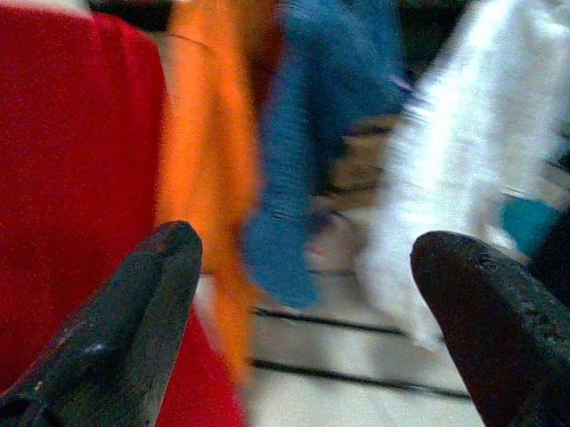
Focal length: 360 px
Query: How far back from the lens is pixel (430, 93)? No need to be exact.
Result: About 32 cm.
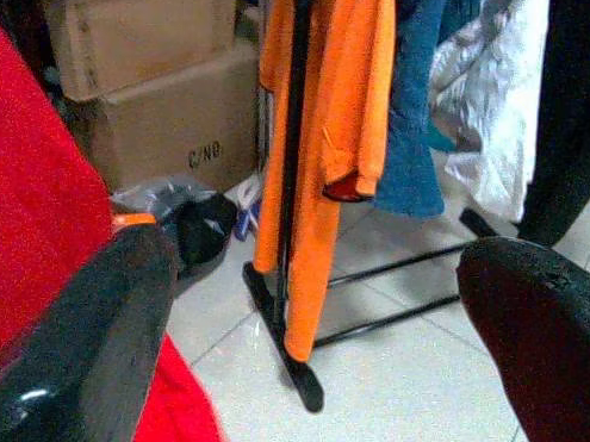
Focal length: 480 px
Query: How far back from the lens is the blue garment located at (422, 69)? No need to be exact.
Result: About 54 cm.
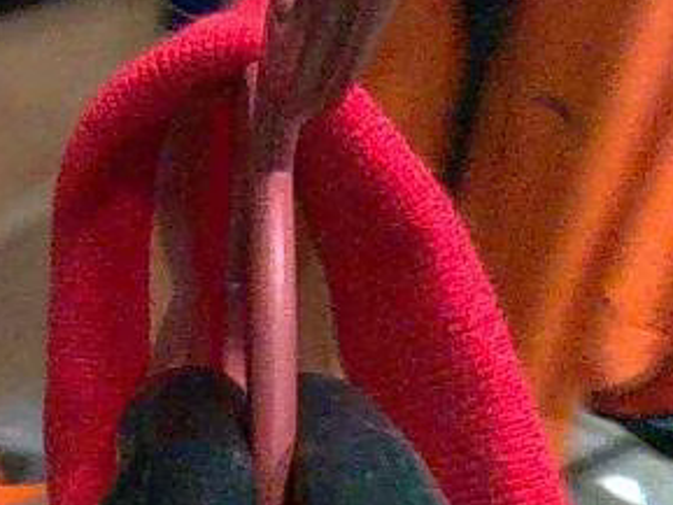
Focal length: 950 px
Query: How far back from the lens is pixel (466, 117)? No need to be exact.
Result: About 68 cm.
